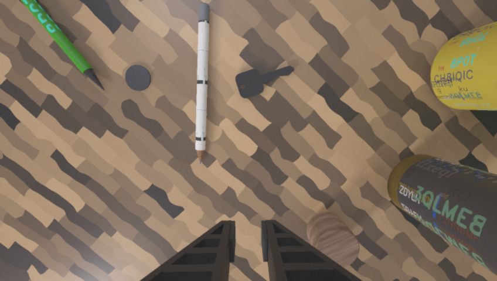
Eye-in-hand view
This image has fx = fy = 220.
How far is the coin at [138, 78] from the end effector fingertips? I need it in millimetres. 167 millimetres.
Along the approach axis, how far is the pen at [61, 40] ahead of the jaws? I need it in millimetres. 104 millimetres.
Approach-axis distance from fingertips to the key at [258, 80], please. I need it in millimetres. 105 millimetres.
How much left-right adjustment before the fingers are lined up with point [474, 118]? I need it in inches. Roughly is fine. 8 inches right.
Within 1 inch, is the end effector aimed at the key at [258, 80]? No.
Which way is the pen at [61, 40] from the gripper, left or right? Left.
